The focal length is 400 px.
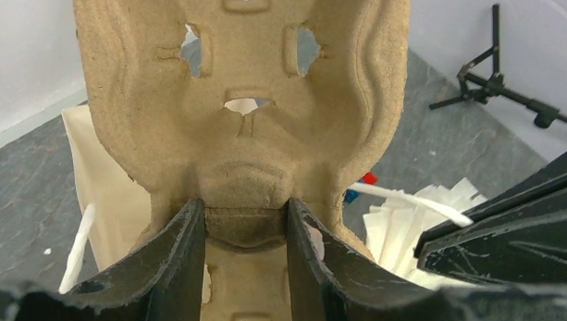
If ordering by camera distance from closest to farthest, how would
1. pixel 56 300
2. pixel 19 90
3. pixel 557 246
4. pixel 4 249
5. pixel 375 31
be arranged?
1. pixel 56 300
2. pixel 375 31
3. pixel 557 246
4. pixel 4 249
5. pixel 19 90

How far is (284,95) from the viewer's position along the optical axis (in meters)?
0.164

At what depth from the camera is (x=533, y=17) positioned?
60.2 centimetres

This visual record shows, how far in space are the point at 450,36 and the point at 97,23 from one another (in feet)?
2.245

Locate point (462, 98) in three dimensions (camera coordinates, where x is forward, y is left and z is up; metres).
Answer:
(0.669, -0.289, 0.100)

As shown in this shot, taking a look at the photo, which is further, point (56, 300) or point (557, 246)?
point (557, 246)

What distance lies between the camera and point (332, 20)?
0.143m

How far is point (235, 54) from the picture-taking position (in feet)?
0.537

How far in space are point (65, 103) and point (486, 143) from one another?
2.076 ft

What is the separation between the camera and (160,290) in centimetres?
6.9

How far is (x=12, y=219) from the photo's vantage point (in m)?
0.434

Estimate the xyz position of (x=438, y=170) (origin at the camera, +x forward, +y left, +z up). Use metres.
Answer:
(0.608, -0.227, -0.015)

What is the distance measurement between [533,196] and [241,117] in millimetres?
123

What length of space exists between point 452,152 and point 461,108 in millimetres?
92

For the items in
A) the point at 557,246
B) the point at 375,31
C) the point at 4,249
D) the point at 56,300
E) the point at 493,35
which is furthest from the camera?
the point at 493,35

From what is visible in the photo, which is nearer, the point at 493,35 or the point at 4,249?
the point at 4,249

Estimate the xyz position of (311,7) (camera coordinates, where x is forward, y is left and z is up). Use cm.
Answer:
(15.1, -1.0, 5.7)

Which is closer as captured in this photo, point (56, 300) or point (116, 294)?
point (56, 300)

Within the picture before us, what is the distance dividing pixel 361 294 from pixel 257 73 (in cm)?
11.7

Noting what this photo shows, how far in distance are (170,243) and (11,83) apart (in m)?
0.480

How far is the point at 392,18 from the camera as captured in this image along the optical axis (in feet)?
0.421

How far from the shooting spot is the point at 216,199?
5.56 inches

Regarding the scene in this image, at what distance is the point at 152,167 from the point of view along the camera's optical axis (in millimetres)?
140
